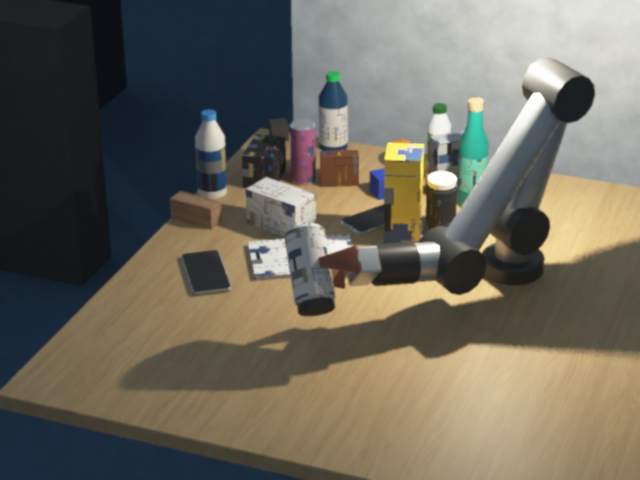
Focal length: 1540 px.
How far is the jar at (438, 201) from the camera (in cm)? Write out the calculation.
Physical size ≈ 5.9 cm
Opposite edges: (426, 201), (456, 202)
Size in pixels = sqrt((456 - 426)^2 + (202 - 201)^2) = 30 px
Distance from the camera = focal length * physical size / size in pixels = 1540 * 5.9 / 30 = 302.9 cm
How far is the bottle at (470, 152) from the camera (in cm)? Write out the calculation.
Physical size ≈ 6.0 cm
Opposite edges: (459, 152), (488, 153)
Size in pixels = sqrt((488 - 459)^2 + (153 - 152)^2) = 29 px
Distance from the camera = focal length * physical size / size in pixels = 1540 * 6.0 / 29 = 318.6 cm
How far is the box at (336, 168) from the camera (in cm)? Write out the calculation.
Physical size ≈ 8.0 cm
Opposite edges: (320, 168), (358, 168)
Size in pixels = 358 - 320 = 38 px
Distance from the camera = focal length * physical size / size in pixels = 1540 * 8.0 / 38 = 324.2 cm
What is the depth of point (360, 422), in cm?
252.0
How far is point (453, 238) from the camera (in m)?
2.758
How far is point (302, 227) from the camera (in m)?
2.693
